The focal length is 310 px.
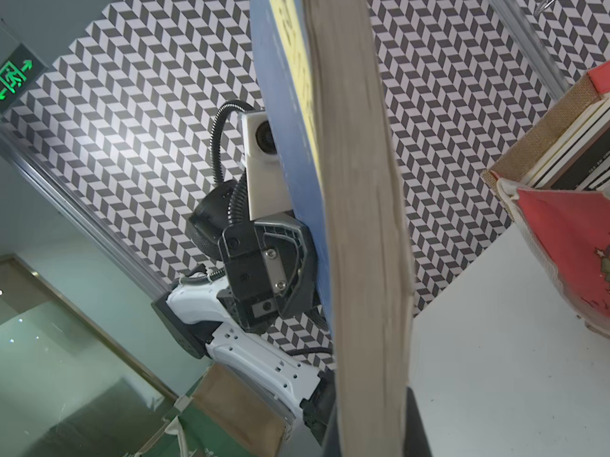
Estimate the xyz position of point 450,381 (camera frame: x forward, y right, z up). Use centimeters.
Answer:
(45.7, 22.6, -22.0)

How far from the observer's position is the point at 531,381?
1.162 feet

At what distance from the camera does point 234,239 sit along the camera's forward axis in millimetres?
250

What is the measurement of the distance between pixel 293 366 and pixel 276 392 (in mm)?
42

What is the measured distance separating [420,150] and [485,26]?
284 millimetres

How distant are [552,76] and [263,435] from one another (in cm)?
100.2

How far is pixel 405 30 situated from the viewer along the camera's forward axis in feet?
2.11

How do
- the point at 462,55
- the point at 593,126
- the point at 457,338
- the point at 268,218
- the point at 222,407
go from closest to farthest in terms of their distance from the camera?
the point at 268,218, the point at 593,126, the point at 457,338, the point at 462,55, the point at 222,407

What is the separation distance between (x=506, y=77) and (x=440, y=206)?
1.003 feet

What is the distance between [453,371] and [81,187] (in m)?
0.83

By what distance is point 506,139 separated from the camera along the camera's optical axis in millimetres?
654

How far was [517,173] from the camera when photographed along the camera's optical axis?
1.012ft

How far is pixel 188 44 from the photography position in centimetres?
69.5

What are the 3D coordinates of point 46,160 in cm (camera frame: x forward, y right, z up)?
(77.2, -54.7, 13.9)

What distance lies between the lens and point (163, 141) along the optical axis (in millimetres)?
737

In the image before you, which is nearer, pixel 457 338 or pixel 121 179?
pixel 457 338

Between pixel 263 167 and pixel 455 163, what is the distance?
586mm

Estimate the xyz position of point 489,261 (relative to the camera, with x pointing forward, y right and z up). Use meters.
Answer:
(0.594, 0.382, -0.064)

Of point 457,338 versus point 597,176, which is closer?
point 597,176

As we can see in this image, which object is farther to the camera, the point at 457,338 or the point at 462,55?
the point at 462,55

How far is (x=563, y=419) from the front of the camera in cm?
29.8

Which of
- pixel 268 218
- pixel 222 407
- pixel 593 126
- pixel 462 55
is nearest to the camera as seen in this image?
pixel 268 218

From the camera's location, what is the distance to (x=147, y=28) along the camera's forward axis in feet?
2.29
